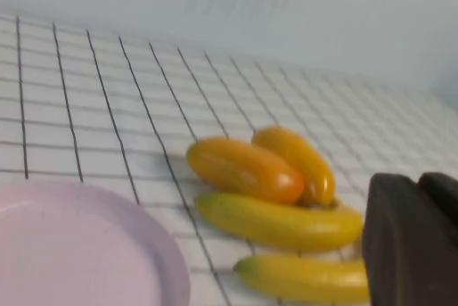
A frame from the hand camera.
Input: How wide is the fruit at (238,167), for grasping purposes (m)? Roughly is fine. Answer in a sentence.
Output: A gripper closing on the fruit at (238,167) needs an opening of about 0.05 meters.
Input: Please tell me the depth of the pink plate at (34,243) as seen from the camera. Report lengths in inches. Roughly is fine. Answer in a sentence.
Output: The pink plate at (34,243) is at a depth of 16 inches.
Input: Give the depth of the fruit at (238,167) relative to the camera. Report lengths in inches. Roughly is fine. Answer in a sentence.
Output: Looking through the camera, the fruit at (238,167) is about 20 inches away.
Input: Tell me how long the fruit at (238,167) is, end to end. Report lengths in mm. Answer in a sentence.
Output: The true length of the fruit at (238,167), not its pixel size, is 119 millimeters.
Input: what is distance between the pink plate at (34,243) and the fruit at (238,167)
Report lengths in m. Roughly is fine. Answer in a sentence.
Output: The fruit at (238,167) lies at a distance from the pink plate at (34,243) of about 0.20 meters.
